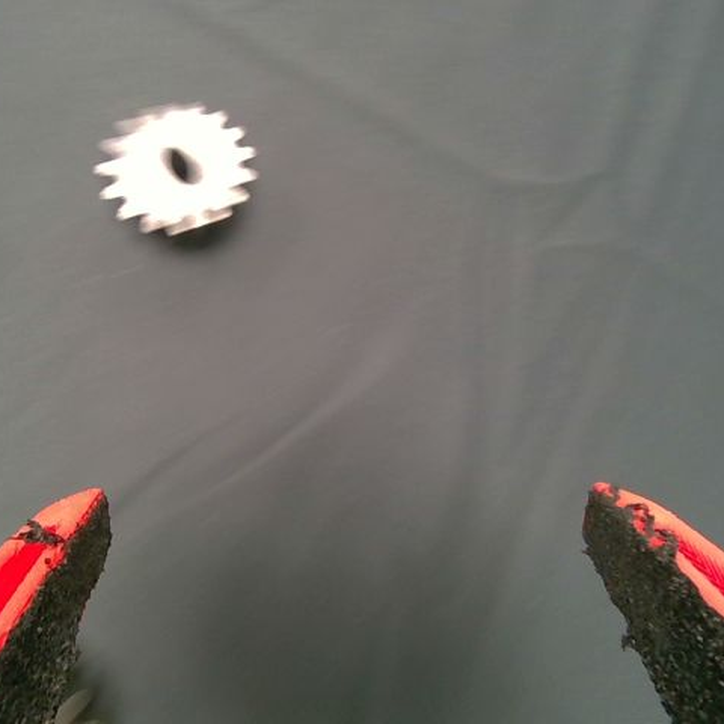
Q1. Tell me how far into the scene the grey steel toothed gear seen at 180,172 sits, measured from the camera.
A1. 212 mm or so.

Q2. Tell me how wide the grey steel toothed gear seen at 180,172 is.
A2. 54 mm or so.

